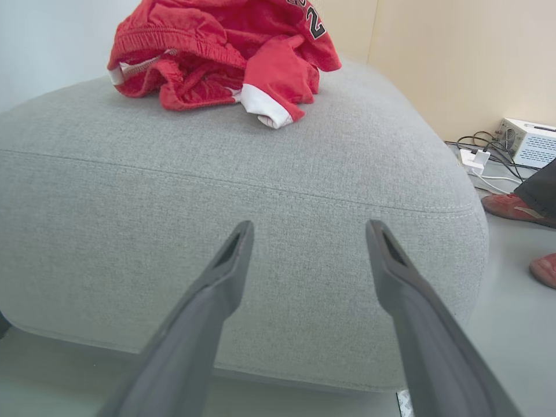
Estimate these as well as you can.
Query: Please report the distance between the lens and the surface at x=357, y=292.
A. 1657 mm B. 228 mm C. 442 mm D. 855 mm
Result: B.
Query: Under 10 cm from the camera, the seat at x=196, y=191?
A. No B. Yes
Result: A.
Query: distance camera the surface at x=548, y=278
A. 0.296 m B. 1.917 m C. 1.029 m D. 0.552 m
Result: D.
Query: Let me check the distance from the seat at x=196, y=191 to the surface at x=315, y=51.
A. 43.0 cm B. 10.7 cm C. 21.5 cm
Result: C.
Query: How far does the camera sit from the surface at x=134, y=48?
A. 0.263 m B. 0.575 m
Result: A.
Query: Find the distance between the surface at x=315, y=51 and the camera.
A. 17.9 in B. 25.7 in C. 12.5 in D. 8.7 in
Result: C.
